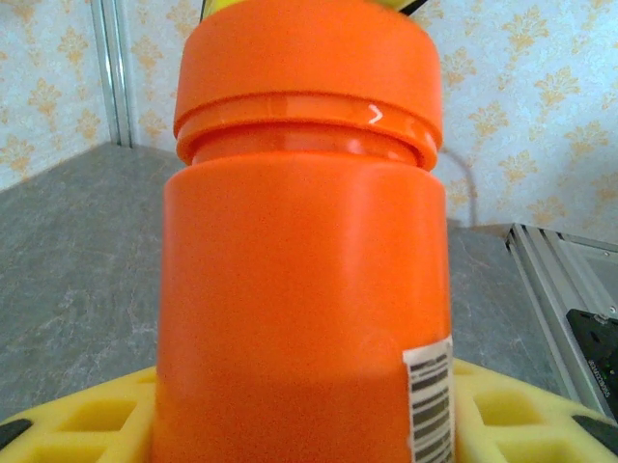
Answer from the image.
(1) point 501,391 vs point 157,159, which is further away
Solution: Point 157,159
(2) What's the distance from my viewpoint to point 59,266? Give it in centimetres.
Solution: 40.9 cm
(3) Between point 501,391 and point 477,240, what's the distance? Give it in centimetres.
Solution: 56.6 cm
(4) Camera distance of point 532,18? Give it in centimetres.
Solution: 50.2 cm
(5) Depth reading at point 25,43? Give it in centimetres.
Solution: 50.8 cm
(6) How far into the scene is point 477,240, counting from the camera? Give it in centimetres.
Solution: 58.2 cm
